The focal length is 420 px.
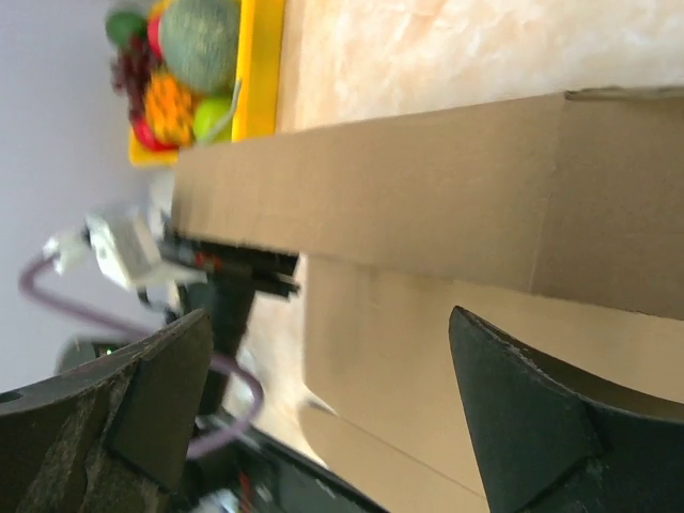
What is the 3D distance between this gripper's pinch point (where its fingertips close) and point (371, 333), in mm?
273

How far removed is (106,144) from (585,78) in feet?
2.419

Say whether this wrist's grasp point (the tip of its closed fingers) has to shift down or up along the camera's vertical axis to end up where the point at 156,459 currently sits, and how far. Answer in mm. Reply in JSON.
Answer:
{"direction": "down", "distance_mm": 29}

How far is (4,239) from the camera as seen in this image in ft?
2.100

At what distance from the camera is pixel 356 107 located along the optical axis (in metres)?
0.429

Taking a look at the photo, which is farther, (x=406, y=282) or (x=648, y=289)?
(x=406, y=282)

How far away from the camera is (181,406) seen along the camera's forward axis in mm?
117

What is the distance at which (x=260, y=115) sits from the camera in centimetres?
50.5

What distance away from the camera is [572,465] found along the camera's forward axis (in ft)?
0.240

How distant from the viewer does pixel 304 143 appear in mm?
203

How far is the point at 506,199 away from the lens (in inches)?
5.21

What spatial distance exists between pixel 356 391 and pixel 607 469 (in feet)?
1.243

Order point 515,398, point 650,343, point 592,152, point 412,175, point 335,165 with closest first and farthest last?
point 515,398, point 592,152, point 412,175, point 335,165, point 650,343

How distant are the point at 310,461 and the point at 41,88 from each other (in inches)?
27.55

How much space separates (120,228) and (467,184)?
0.206 meters

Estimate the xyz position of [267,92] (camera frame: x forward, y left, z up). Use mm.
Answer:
(511, 91, 205)

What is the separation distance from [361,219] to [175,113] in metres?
0.476

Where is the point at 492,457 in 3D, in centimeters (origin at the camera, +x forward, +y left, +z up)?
(10.9, -4.0, -5.2)

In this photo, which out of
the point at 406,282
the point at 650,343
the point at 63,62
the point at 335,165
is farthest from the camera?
the point at 63,62

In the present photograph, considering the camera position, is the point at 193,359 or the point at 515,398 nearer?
the point at 515,398

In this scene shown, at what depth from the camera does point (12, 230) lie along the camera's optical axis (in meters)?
0.646

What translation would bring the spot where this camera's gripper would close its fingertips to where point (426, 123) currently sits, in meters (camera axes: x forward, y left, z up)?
(0.006, -0.035, 0.071)

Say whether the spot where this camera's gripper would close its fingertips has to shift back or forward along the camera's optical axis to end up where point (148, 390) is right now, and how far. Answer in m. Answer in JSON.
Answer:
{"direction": "back", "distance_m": 0.053}

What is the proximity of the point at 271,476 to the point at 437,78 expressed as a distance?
493 millimetres

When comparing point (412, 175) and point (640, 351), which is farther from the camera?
point (640, 351)

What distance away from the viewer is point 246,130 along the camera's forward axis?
1.607 ft

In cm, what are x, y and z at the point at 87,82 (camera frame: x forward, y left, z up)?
(70.6, 43.5, 30.2)
